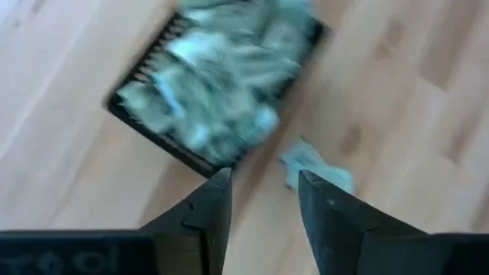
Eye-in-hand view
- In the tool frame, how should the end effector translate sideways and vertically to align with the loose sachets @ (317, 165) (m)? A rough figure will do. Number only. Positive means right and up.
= [0.06, -0.05]
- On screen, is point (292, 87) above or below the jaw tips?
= above
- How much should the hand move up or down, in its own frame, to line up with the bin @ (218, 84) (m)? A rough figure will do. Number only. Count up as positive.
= 0.03
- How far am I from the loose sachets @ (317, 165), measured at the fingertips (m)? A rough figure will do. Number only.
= 0.15
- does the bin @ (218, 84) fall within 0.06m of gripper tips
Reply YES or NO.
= NO
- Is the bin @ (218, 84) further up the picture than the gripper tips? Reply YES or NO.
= YES
